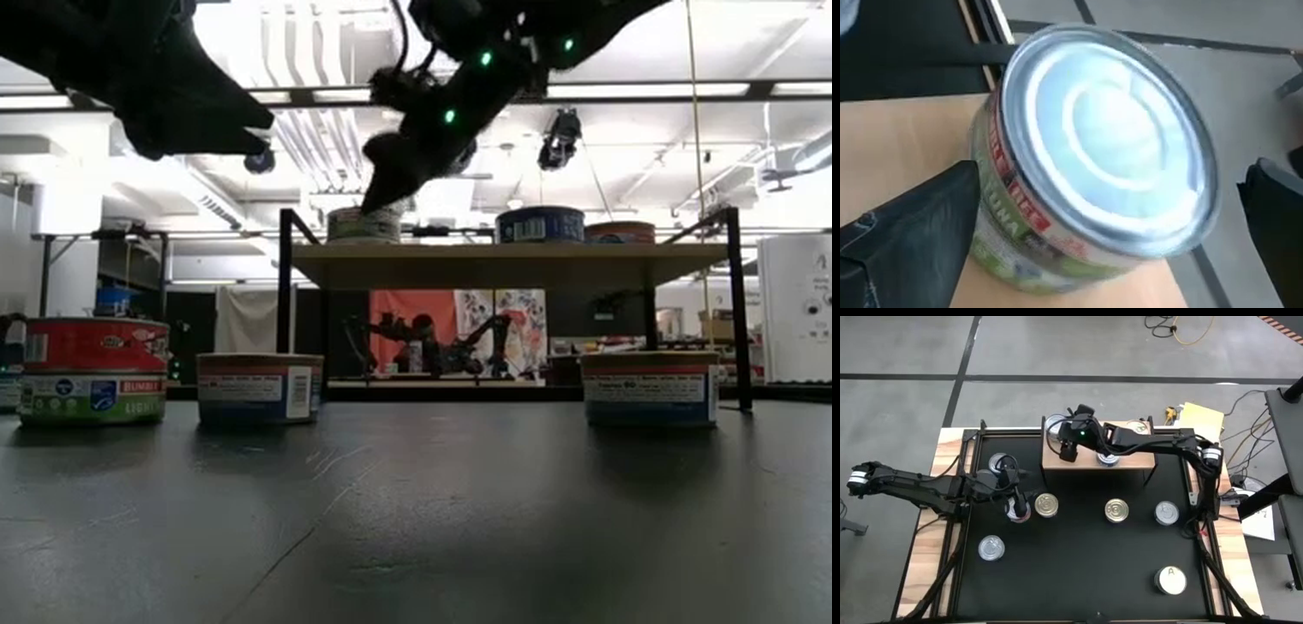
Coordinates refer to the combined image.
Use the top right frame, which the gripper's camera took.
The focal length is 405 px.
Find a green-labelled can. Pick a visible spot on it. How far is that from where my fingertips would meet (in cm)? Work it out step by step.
Where the fingertips would meet: pixel (1119, 181), depth ≈ 10.9 cm
Green-labelled can: pixel (1101, 158), depth ≈ 12.1 cm
Ahead = object depth - fingertip depth = 12.1 - 10.9 = 1.2 cm
Right of the fingertips ≈ -0.4 cm
Down from the fingertips ≈ -0.5 cm
Straight-line distance = √(ahead² + right² + down²) = √(1.2² + (-0.4)² + (-0.5)²) = 1.4 cm
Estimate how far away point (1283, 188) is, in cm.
8.7
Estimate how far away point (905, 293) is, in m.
0.07
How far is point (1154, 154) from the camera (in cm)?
13.3
